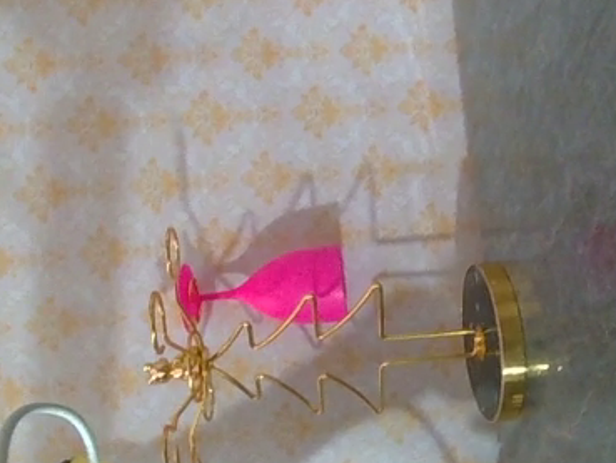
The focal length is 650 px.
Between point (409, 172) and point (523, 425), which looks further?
point (409, 172)

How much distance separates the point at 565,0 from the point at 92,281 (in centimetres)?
56.1

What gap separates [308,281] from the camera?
662 millimetres

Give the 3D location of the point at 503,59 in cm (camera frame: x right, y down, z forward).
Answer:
(16.5, -14.5, 54.6)

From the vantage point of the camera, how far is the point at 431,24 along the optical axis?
0.78m

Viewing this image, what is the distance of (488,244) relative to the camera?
0.64 meters

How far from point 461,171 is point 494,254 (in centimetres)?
16.9

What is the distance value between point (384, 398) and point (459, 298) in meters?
0.14

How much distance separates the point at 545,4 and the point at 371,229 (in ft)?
1.17

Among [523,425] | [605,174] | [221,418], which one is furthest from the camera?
[221,418]

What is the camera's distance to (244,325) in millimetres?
721

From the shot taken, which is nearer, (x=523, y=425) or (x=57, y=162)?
(x=523, y=425)

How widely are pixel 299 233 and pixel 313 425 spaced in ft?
0.72

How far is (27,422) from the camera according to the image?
0.73m

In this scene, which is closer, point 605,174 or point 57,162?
point 605,174

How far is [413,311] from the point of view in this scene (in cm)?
74.2

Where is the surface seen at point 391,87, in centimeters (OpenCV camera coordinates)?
(9.8, -16.6, 76.8)

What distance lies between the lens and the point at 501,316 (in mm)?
548

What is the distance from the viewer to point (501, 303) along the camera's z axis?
55.4cm

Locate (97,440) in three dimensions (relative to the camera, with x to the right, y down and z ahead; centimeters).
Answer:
(-22.9, 22.9, 73.2)

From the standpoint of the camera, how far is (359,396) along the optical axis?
733 mm

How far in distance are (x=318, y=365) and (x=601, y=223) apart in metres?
0.43

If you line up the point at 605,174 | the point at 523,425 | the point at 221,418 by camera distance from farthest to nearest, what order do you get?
the point at 221,418, the point at 523,425, the point at 605,174
